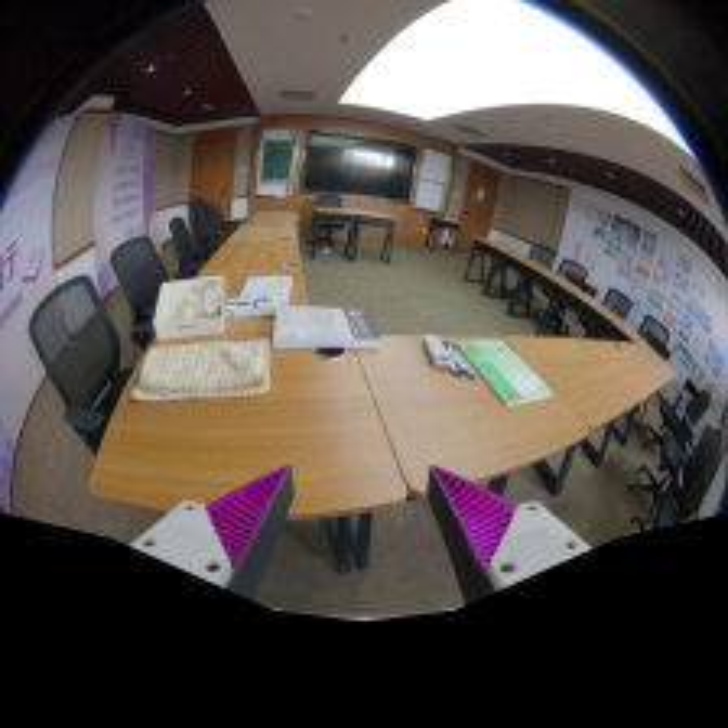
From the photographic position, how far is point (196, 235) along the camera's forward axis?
2205mm

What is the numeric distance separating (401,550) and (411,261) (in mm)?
4632

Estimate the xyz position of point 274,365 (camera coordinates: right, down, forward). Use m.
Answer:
(-0.213, 0.006, 0.654)

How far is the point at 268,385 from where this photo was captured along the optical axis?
1.930 ft

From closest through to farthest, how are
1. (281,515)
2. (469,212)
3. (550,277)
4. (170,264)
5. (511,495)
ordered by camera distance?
(281,515) < (511,495) < (550,277) < (170,264) < (469,212)

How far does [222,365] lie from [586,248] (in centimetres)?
607.8

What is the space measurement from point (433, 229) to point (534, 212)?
2.535 m

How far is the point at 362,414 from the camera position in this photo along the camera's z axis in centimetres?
57.3

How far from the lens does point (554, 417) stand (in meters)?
0.641

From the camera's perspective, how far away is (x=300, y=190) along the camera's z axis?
15.714ft

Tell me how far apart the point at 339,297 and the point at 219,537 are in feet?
10.025

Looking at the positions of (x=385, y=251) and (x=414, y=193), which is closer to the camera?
(x=385, y=251)

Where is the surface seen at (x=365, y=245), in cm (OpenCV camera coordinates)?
(2.3, -233.6, 532.8)

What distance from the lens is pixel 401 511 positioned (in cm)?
118.2

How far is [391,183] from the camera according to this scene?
5.108 m

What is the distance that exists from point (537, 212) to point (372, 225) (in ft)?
13.760

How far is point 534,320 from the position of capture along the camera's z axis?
140.45 inches

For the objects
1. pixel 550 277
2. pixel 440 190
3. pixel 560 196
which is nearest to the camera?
pixel 550 277

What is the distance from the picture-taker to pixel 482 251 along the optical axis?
12.790ft

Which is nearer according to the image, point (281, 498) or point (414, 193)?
point (281, 498)

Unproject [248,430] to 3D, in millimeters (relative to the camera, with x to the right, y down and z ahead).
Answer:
(-215, 125, 488)

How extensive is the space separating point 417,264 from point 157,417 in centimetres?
477.9

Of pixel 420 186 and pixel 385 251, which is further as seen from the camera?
pixel 420 186
